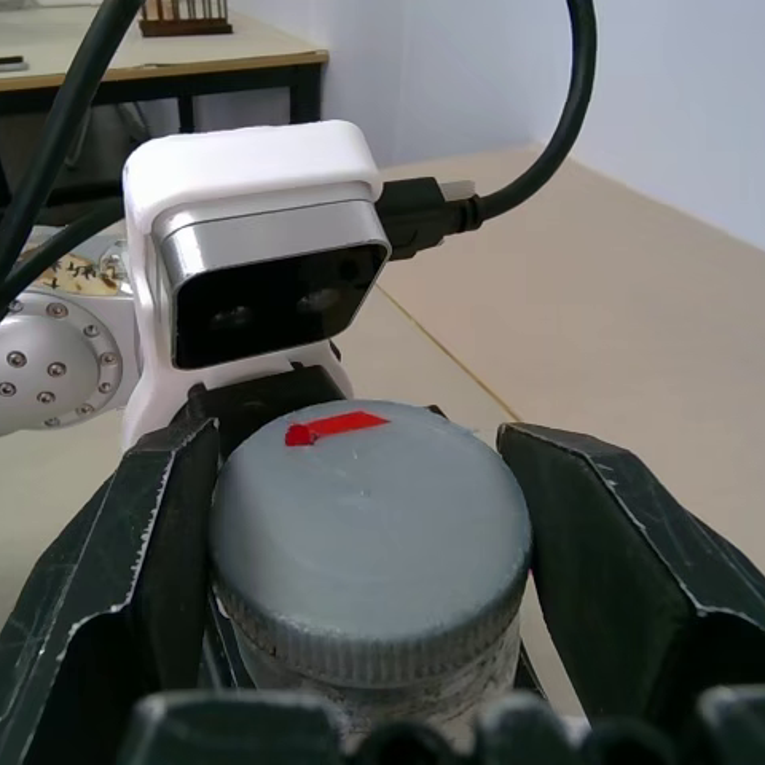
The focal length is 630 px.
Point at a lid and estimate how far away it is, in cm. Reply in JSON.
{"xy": [368, 510], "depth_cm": 8.9}
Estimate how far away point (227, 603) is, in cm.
8.6
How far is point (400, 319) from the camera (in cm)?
51.7
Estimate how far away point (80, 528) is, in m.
0.07
